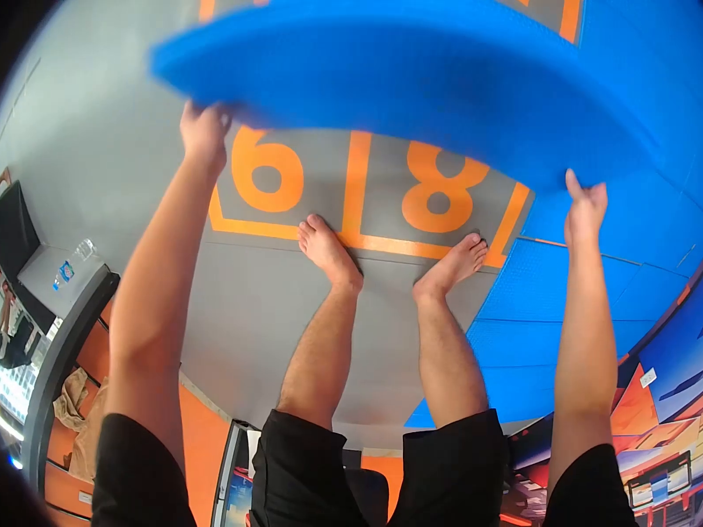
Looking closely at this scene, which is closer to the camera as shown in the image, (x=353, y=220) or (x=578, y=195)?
(x=578, y=195)

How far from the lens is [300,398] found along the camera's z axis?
40.9 cm

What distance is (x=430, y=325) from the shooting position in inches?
22.17

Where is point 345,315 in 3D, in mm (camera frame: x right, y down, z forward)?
(-13, 113, 584)

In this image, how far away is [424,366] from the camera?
0.504 m

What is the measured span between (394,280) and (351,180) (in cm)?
97.5

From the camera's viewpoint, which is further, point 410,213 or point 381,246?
point 381,246

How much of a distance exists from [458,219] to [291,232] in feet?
1.340

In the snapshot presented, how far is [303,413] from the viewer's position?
0.390 m

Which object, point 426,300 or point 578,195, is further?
point 426,300

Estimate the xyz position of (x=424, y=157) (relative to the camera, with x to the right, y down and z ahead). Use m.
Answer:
(0.142, -0.215, 0.500)

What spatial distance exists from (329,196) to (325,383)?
1.282ft

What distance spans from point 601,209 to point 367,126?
441 millimetres

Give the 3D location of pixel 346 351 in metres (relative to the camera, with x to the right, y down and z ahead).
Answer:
(-0.013, 0.182, 0.541)

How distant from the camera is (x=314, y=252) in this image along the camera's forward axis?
0.671 meters

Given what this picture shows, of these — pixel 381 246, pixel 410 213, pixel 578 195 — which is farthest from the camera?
pixel 381 246

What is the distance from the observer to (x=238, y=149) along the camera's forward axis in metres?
0.533

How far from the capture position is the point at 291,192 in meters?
0.600

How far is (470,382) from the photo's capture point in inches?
16.57

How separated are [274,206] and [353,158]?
0.230m

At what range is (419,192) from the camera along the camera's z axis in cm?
55.0

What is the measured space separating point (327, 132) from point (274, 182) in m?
0.173

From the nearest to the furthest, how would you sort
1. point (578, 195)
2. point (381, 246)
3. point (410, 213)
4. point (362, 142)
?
point (578, 195) → point (362, 142) → point (410, 213) → point (381, 246)
